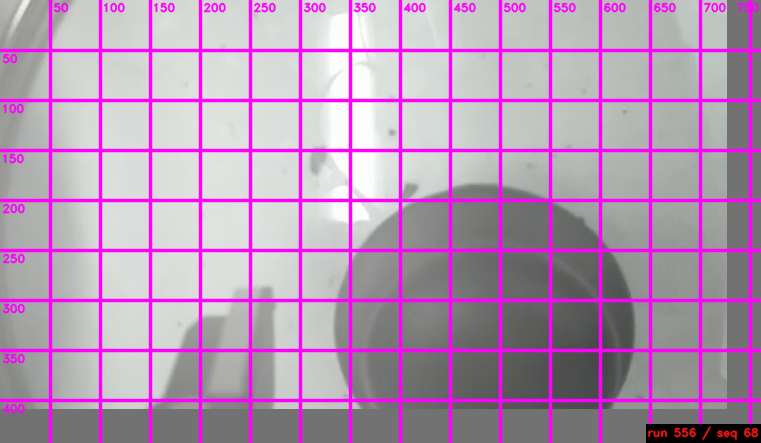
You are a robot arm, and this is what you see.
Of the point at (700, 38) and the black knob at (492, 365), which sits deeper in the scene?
The point at (700, 38)
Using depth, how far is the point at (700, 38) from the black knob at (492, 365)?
Approximately 0.093 metres
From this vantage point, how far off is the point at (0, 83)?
Approximately 0.221 metres
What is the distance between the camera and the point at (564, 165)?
Approximately 0.210 metres
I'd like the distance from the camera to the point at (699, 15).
Approximately 0.200 metres
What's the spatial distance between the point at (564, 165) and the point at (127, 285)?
Approximately 0.113 metres
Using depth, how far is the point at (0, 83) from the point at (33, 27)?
Approximately 0.016 metres
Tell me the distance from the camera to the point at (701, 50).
Approximately 0.201 metres
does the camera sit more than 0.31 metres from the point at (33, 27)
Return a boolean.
False
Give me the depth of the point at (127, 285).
Approximately 0.228 metres
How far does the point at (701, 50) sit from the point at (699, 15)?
Approximately 0.008 metres
